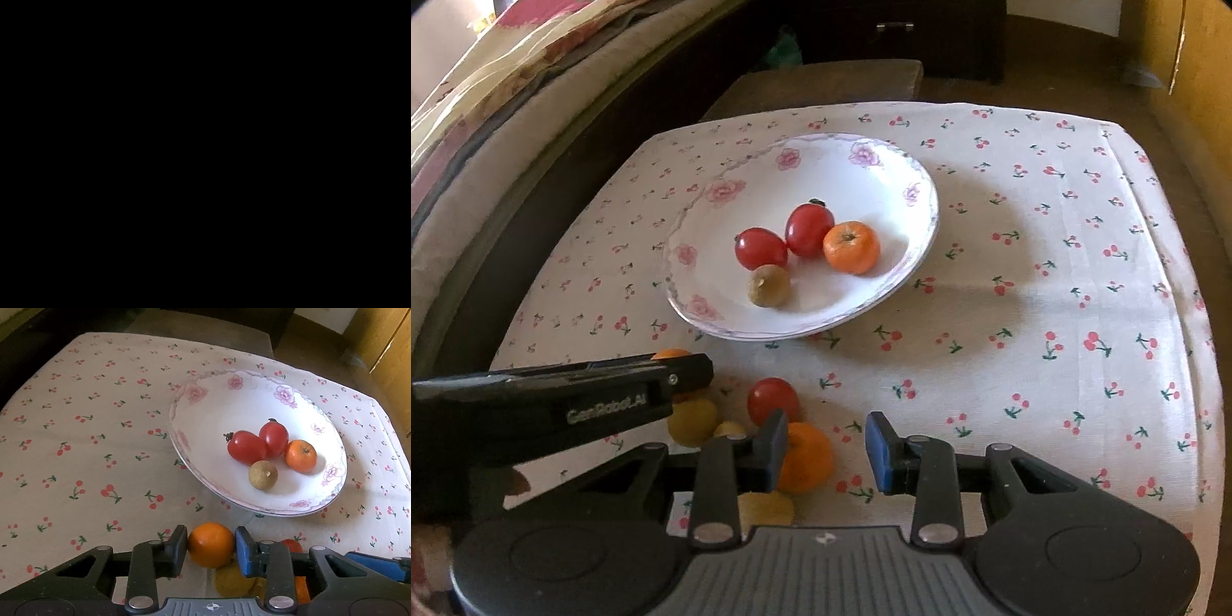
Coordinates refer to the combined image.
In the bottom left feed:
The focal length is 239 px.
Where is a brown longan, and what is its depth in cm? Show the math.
Location: (262, 474)
Endpoints: (263, 461), (263, 491)
Size in the image = 491 − 461 = 30 px
True size ≈ 2.6 cm
Distance = focal length × true size / size in the image = 239 × 2.6 / 30 = 20.7 cm
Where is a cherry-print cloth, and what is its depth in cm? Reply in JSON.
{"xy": [70, 452], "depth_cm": 19.5}
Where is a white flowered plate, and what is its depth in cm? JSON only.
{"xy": [200, 411], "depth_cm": 24.2}
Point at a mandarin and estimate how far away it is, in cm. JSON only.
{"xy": [211, 544], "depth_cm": 14.1}
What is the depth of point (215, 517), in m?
0.198
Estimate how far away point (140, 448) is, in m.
0.216
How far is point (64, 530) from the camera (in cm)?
15.9
